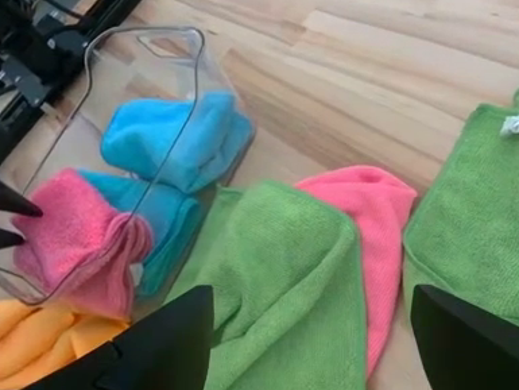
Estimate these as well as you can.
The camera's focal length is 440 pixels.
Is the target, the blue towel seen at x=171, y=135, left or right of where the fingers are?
Left.
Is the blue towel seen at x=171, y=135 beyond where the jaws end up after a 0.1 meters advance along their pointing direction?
Yes.
